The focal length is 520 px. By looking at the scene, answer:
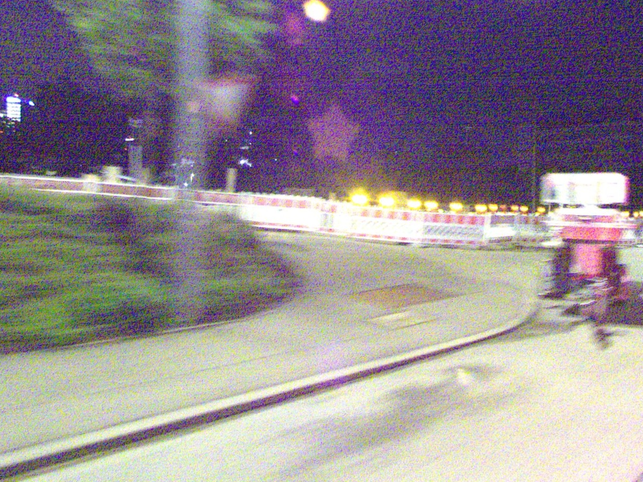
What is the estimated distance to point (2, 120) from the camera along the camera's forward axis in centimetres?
7281

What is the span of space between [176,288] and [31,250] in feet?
7.61

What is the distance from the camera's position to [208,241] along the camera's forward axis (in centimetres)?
943

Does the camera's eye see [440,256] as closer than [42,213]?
No

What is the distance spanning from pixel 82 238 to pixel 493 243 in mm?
13030

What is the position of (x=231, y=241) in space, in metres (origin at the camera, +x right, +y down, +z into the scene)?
(-1.75, 0.01, 10.02)

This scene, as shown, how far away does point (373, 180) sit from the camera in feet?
158

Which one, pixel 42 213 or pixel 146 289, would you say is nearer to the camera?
pixel 146 289

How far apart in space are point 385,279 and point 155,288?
4337 mm

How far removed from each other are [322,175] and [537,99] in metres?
15.5

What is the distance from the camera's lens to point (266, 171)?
33638mm

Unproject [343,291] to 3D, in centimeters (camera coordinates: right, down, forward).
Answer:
(35, 78, 855)

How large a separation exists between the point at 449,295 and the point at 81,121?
166 ft

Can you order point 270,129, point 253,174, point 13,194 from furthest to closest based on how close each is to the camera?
point 270,129 → point 253,174 → point 13,194

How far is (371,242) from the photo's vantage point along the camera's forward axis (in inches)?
553

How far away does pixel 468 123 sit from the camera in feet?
145

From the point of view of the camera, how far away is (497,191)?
123 ft

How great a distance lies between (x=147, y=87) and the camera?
9.14 m

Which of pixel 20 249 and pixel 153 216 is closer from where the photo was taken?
pixel 20 249

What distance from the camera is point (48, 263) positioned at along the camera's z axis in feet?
22.7

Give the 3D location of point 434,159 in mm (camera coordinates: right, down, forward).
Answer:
(8510, -5929, 39659)

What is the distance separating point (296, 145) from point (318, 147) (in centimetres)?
206

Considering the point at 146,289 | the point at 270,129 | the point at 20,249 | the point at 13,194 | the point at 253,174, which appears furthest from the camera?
the point at 270,129
